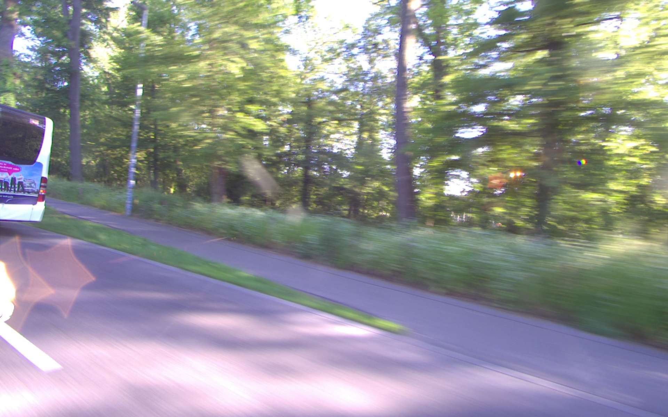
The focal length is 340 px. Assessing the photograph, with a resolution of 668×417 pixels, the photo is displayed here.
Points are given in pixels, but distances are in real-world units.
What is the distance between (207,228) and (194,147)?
160 inches

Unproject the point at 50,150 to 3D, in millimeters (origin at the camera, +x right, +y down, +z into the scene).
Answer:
(-6422, -1452, 7740)

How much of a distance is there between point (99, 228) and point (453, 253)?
10372 mm

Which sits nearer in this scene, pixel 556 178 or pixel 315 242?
pixel 315 242

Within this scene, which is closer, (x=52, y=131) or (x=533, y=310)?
(x=533, y=310)

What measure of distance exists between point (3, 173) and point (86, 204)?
12.9m

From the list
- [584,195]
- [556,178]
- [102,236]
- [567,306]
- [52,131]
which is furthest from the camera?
[584,195]

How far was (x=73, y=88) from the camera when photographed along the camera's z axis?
2089cm

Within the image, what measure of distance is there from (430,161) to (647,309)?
24.3 feet

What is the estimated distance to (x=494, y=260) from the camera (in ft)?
21.2

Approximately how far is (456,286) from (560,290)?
1752 mm

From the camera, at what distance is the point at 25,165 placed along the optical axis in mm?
7419

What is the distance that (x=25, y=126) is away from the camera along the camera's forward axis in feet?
24.0

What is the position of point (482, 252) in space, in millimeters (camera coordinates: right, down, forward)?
(2939, 659, 6869)

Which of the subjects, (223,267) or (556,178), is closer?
(223,267)

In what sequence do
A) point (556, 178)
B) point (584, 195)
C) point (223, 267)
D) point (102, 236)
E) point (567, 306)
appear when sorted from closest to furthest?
1. point (567, 306)
2. point (223, 267)
3. point (102, 236)
4. point (556, 178)
5. point (584, 195)

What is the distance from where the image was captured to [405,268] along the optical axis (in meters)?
7.73

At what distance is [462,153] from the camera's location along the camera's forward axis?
356 inches

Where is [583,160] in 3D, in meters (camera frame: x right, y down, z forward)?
(6.48, -1.44, 8.95)

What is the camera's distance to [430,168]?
45.7 feet

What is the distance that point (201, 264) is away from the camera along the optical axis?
726 centimetres

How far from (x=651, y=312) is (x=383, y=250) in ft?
16.0

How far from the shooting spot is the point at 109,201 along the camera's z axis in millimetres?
16642
